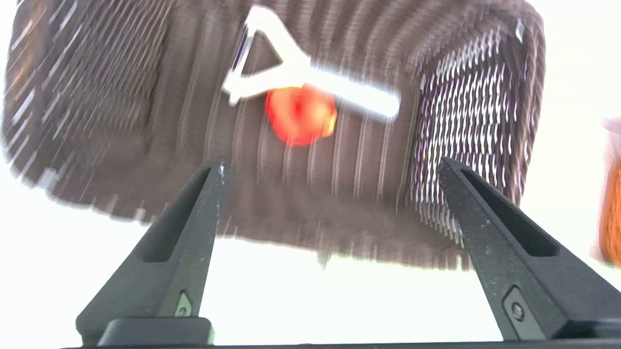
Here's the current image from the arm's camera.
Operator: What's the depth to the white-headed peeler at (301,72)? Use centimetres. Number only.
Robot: 27.3
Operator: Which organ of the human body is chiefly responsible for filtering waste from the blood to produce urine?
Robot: The kidney
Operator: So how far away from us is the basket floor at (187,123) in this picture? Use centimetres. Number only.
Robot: 25.7
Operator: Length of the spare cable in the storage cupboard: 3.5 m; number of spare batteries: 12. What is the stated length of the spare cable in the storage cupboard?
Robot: 3.5 m
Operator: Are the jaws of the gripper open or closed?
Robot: The jaws of the gripper are open.
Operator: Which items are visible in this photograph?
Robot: The photograph shows a dark woven basket, a white Y-shaped utensil, a rounded red object, a blurred orange object at the right edge and the dark jaws of a gripper.
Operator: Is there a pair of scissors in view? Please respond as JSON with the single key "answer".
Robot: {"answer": "no"}
